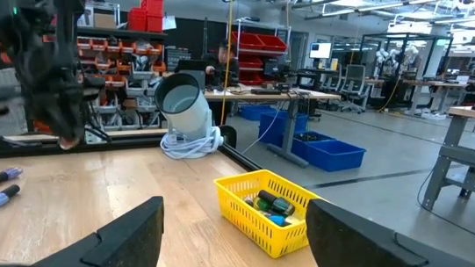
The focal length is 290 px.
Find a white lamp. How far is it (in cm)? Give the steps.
Position in the image: (192, 140)
Edges: (164, 79), (199, 157)
Size in the image = √((199 − 164)² + (157 − 79)²) = 85 px
Actual size ≈ 20.1 cm
Depth = focal length × actual size / size in the image = 290 × 20.1 / 85 = 68.6 cm
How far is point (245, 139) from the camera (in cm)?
349.9
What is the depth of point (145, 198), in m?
0.491
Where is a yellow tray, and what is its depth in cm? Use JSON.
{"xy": [278, 240], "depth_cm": 34.3}
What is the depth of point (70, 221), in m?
0.415
